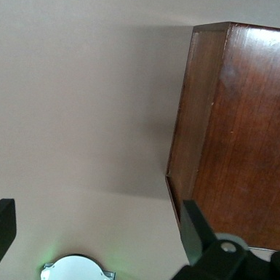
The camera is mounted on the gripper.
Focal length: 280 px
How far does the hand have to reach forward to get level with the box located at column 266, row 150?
0.250 m
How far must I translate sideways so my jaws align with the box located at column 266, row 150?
0.233 m to the right
